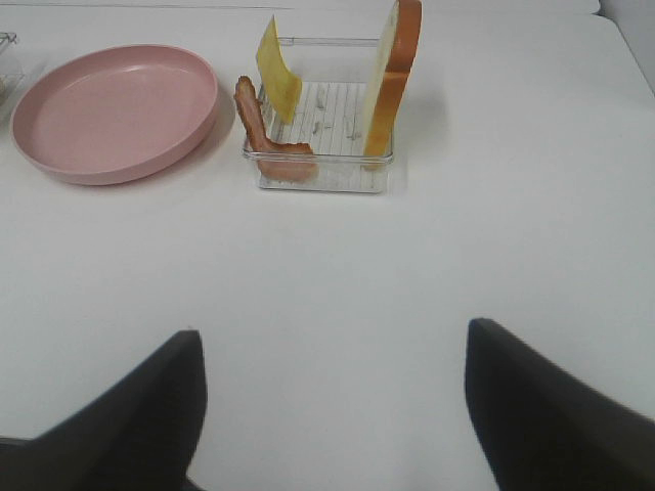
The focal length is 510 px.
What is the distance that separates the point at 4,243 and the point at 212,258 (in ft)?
0.602

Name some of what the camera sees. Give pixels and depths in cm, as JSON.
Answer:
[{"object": "cheese", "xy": [279, 73], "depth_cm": 53.6}]

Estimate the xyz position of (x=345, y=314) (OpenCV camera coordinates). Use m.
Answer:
(0.013, 0.068, 0.394)

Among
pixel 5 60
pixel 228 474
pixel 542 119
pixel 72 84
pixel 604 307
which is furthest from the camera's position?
pixel 5 60

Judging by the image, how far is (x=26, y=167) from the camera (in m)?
0.507

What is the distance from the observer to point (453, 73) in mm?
588

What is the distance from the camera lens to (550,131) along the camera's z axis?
1.706ft

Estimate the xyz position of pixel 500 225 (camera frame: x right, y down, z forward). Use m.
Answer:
(0.150, -0.001, 0.446)

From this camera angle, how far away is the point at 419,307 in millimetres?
396

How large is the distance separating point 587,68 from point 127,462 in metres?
0.641

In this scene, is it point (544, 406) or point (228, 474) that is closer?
point (544, 406)

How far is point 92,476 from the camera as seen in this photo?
6.6cm

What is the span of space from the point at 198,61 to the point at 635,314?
0.479m

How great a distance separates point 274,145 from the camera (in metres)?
0.472

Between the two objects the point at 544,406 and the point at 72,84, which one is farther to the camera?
the point at 72,84

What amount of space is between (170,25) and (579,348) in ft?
1.955

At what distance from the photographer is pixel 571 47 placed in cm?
61.2

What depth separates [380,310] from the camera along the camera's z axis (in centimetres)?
39.5
